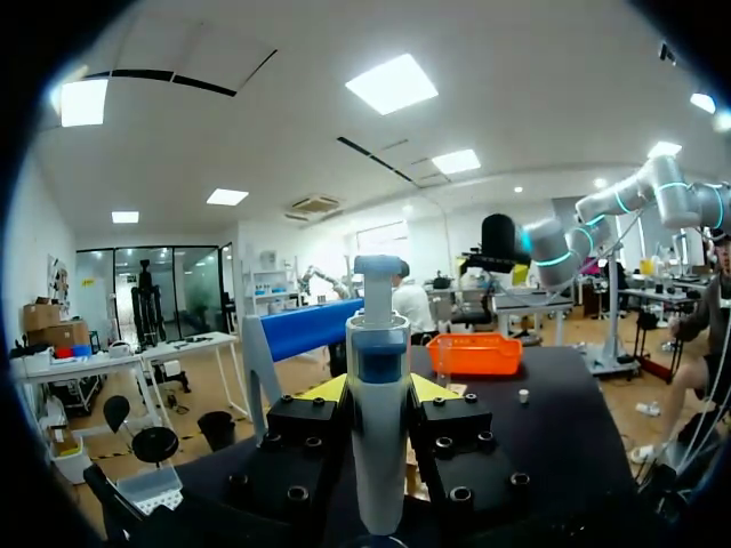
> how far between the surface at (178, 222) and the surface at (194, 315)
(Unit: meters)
About 2.20 metres apart.
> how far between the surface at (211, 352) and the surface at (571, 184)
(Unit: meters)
About 7.49 metres apart.
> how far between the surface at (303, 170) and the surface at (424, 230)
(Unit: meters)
About 3.37 metres apart.
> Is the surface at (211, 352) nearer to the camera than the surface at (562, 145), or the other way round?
It's the surface at (562, 145).
